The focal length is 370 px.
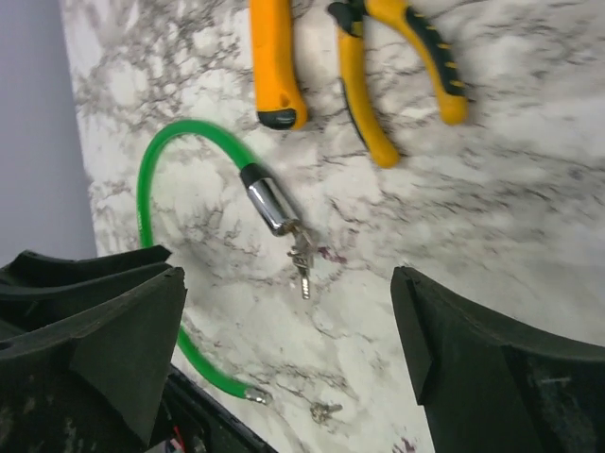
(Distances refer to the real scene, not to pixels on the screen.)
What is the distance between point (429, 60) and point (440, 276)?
0.108 meters

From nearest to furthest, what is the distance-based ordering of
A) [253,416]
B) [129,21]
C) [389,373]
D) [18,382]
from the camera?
1. [18,382]
2. [389,373]
3. [253,416]
4. [129,21]

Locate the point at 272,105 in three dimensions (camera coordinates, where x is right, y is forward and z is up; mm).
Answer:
(-20, 232, 78)

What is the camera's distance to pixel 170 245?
42.3 centimetres

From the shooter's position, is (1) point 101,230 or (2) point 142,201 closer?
(2) point 142,201

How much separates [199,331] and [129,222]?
0.192 metres

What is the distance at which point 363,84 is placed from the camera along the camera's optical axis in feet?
0.661

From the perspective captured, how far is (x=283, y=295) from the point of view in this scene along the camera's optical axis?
296mm

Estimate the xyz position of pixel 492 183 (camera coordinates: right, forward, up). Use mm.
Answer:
(87, 172, 21)

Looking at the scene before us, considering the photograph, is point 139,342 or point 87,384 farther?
point 139,342

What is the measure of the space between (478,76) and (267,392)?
0.983 feet

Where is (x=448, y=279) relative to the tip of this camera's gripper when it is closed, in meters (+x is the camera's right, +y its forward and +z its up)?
(0.082, 0.047, -0.007)

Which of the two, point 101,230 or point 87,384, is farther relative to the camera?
point 101,230

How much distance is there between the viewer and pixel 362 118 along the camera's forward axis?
19.9 centimetres

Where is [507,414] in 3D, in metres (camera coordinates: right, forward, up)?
(0.038, 0.069, -0.035)

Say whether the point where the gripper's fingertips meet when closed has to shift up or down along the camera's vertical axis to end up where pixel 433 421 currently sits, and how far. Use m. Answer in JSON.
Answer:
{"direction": "down", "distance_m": 0.038}

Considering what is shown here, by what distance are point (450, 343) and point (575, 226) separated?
9.8 cm

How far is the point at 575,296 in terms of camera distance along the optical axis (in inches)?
6.17

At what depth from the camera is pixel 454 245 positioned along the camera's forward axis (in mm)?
190

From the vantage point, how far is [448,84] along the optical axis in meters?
0.162

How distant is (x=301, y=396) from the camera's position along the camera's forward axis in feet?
0.994

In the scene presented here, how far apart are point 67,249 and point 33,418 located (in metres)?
0.678

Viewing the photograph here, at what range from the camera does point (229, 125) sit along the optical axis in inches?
12.00

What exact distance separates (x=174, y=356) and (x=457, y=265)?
1.324 ft

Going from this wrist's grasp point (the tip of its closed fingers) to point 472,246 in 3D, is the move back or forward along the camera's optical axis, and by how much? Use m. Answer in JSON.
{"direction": "forward", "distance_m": 0.035}

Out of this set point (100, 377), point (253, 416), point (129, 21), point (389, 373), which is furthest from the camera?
point (129, 21)

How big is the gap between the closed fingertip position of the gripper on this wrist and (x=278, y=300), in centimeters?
15.7
